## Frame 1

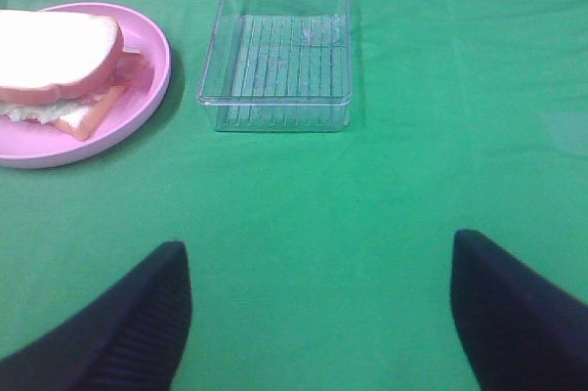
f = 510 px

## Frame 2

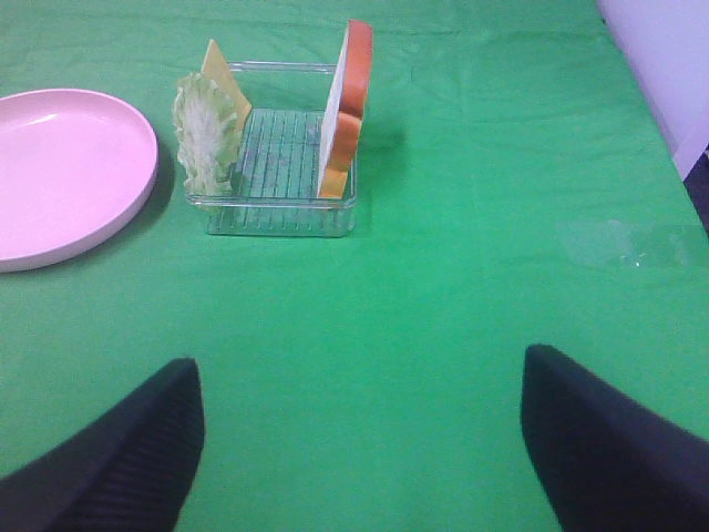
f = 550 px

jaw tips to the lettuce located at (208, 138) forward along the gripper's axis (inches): 14.1
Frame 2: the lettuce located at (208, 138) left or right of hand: left
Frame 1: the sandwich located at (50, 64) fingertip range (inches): 16.1
